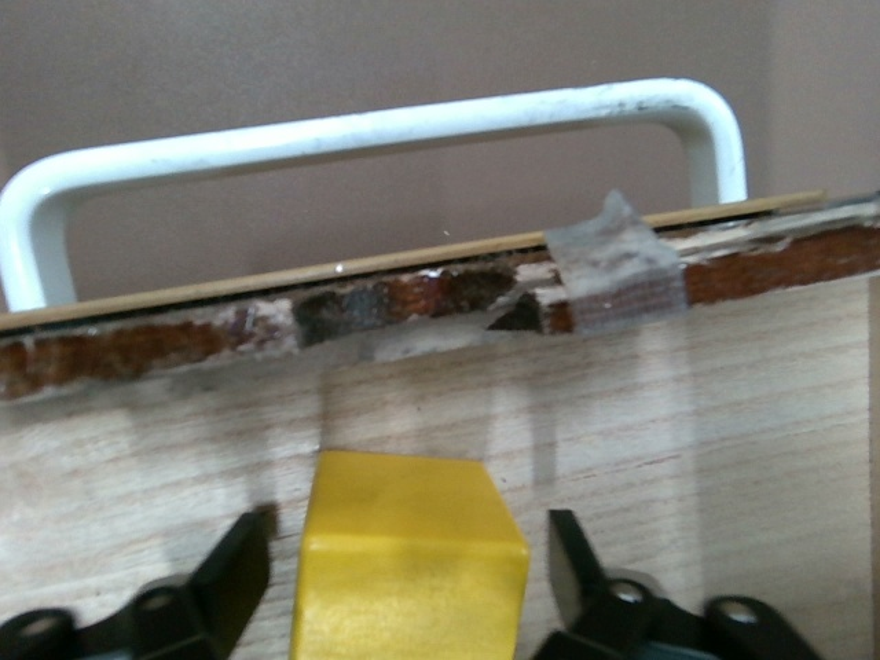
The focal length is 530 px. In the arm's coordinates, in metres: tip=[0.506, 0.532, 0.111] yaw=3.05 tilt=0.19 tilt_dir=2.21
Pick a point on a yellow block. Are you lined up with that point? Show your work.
Yellow block: pixel (414, 553)
Spot straight below the gripper: (408, 525)
Offset right in the image ≈ -0.001 m
Offset up in the image ≈ 0.025 m (measured in the arm's xy plane; from this camera angle, the point appears below the landing spot)
Image right, in the arm's axes = (cos(yaw), sin(yaw)) = (cos(3.05), sin(3.05)) = (-0.996, 0.091)
Image up, in the arm's axes = (-sin(yaw), cos(yaw)) = (-0.091, -0.996)
Move = offset right × image right + offset up × image up = -0.001 × (-0.996, 0.091) + 0.025 × (-0.091, -0.996) = (-0.001, -0.025) m
Target = tip + move = (0.506, 0.532) + (-0.001, -0.025) = (0.505, 0.507) m
Distance to move = √((-0.001)² + (-0.025)²) = 0.025 m
Lined up (within 0.02 m)? 0.025 ≥ 0.02, so no
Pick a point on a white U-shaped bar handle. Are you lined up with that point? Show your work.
White U-shaped bar handle: pixel (37, 202)
Spot straight below the gripper: (408, 525)
Offset right in the image ≈ -0.073 m
Offset up in the image ≈ 0.099 m
Image right, in the arm's axes = (cos(yaw), sin(yaw)) = (cos(3.05), sin(3.05)) = (-0.996, 0.091)
Image up, in the arm's axes = (-sin(yaw), cos(yaw)) = (-0.091, -0.996)
Move = offset right × image right + offset up × image up = -0.073 × (-0.996, 0.091) + 0.099 × (-0.091, -0.996) = (0.064, -0.105) m
Target = tip + move = (0.506, 0.532) + (0.064, -0.105) = (0.570, 0.427) m
Distance to move = √(0.064² + (-0.105)²) = 0.123 m
Lined up (within 0.02 m)? 0.123 ≥ 0.02, so no
